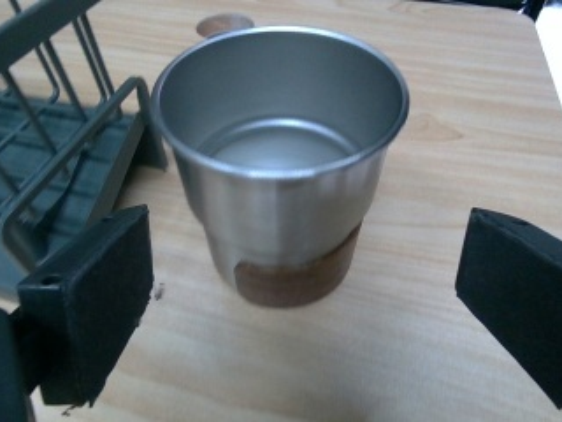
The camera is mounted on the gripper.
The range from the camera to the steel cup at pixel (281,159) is 5.7 inches.
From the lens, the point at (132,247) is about 3.1 inches away.
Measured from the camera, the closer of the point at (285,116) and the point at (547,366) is the point at (547,366).
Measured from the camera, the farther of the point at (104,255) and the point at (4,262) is the point at (4,262).
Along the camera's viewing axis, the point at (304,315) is 6.2 inches out.
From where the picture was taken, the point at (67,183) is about 6.5 inches away.
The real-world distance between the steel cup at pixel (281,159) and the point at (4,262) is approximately 4.9 inches.
